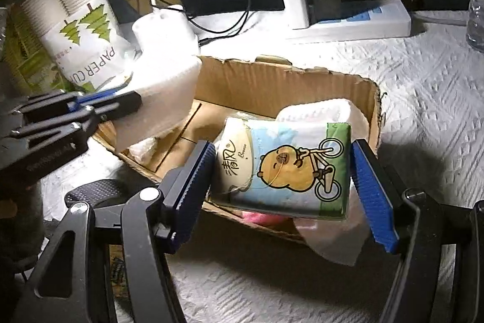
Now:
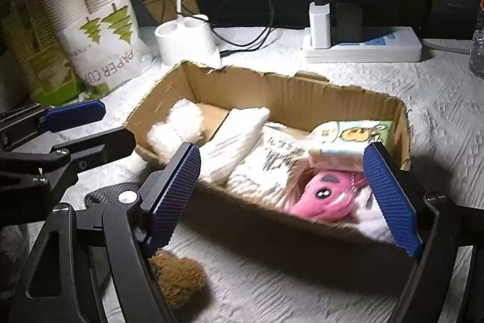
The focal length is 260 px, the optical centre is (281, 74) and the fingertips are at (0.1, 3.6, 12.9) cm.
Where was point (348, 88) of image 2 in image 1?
[312, 71]
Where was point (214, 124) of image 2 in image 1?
[186, 117]
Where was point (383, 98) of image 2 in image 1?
[353, 80]
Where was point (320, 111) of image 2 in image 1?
[287, 97]
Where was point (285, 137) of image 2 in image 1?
[248, 127]
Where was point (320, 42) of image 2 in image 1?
[297, 22]
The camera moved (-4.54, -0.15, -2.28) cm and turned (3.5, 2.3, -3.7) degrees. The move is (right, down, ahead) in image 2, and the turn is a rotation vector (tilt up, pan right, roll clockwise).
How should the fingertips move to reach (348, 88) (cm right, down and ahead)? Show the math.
In image 1: (312, 71)
Lens distortion: small
Corrected for the turn = (312, 71) rotated by (-3.5, -2.3, 3.7) degrees = (301, 89)
Parallax in x = 301 - 348 = -47 px
Pixels from centre = 301 - 281 = 20 px
Depth = (focal length × move right - pixels from centre × move ahead) / parallax = (260 × (-4.54) - 20 × (-2.28)) / (-47) = (-1180.4 - (-45.6)) / (-47) = -1134.8 / (-47) = 24.1 cm
Right of the camera = (x - centre x) × depth / focal length = (348 - 281) × 24.1 / 260 = 6.2 cm
Down from the camera = (y - centre y) × depth / focal length = (88 - 74) × 24.1 / 260 = 1.3 cm
Offset = (right, down, depth) - fingertips = (6.2, 1.3, 24.1) - (0.1, 3.6, 12.9) = (6.1, -2.3, 11.2) cm
Would closing now pinch that exact spot? no
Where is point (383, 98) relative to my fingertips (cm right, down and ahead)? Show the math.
In image 1: (353, 80)
Lens distortion: too large to triangulate
Depth by eye ≈ 22.7 cm
Right of the camera ≈ 9.4 cm
Down from the camera ≈ 2.2 cm
Offset = (right, down, depth) - fingertips = (9.4, 2.2, 22.7) - (0.1, 3.6, 12.9) = (9.3, -1.4, 9.8) cm
Would closing now pinch that exact spot? no
